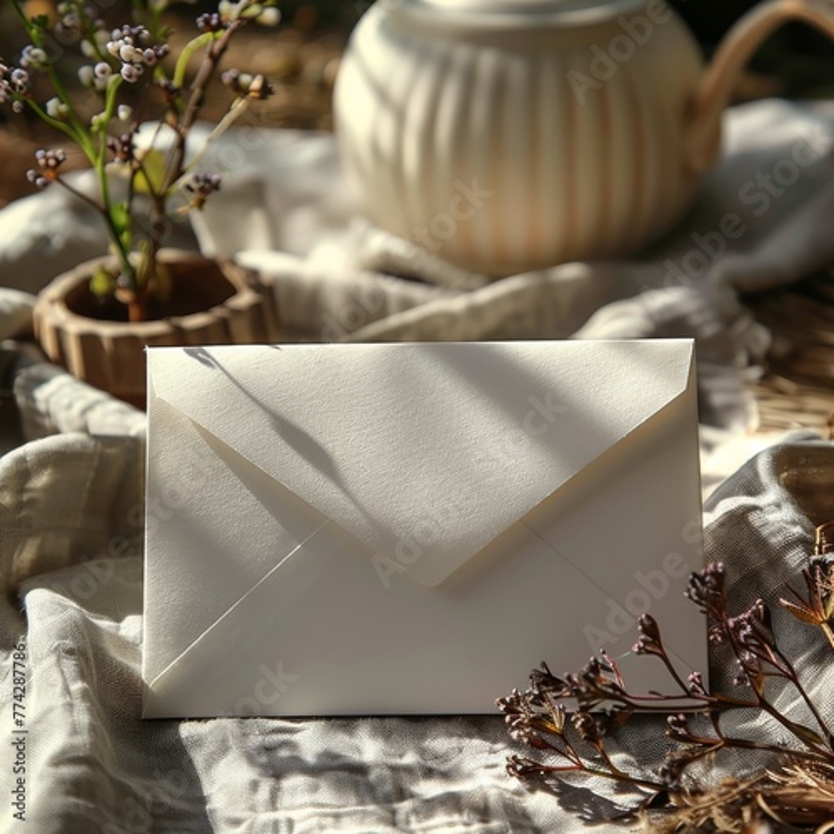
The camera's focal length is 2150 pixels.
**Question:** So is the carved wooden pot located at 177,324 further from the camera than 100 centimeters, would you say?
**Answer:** No

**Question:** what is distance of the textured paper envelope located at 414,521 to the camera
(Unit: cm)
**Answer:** 64.1 centimeters

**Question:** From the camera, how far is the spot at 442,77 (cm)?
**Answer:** 89.8 centimeters

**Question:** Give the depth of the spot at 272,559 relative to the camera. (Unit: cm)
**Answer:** 64.7 centimeters

